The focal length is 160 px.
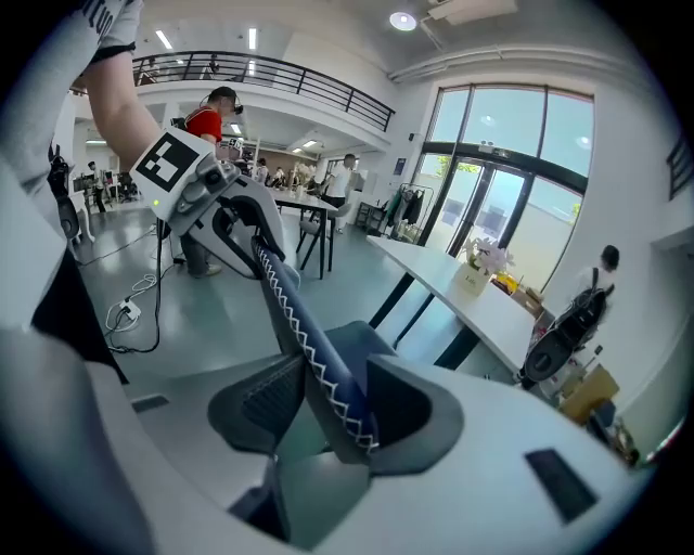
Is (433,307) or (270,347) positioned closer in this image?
(270,347)

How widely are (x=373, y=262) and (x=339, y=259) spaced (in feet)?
2.00

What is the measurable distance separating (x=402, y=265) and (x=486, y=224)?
3.32 meters

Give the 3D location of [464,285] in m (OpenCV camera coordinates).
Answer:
(0.450, 0.037, 0.504)

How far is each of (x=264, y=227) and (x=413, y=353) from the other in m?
1.46

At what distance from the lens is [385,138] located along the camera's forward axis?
11.934ft

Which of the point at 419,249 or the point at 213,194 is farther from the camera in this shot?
the point at 419,249

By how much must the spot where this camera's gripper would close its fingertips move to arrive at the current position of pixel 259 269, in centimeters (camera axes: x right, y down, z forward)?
(-7.8, -6.0, 5.6)

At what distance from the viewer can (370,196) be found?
458.4cm

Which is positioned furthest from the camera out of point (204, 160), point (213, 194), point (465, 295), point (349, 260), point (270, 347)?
point (349, 260)

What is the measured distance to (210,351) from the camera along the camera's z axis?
782 millimetres

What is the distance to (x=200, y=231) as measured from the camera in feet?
0.45

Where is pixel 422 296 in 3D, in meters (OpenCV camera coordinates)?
(1.117, 0.285, 2.064)

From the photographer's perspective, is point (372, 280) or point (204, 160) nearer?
point (204, 160)

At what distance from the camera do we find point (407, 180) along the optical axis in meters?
3.65

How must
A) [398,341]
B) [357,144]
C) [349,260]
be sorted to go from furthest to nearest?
[357,144] → [349,260] → [398,341]

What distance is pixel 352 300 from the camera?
1620mm

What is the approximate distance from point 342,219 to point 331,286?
736mm

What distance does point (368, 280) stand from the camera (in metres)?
2.08

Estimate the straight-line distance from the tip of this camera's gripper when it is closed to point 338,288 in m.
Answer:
1.62

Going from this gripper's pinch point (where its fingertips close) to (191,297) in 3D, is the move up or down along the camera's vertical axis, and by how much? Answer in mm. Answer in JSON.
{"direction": "down", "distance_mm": 123}

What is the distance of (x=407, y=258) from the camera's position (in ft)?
2.01

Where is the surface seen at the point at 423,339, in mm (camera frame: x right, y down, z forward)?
(798, 616, 1400)

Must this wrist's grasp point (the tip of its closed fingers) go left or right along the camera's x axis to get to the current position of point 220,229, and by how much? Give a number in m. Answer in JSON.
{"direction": "left", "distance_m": 0.119}

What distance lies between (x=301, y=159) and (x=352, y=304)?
217.20 inches

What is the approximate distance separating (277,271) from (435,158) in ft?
15.36

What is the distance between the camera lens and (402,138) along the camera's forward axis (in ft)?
11.19
